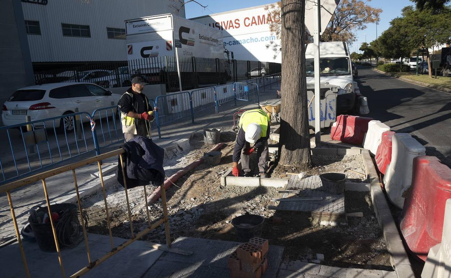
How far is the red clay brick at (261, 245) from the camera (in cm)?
321.1
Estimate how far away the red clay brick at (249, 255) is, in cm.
300.6
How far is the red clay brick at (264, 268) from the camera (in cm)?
315.0
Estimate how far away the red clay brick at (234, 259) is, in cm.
307.0
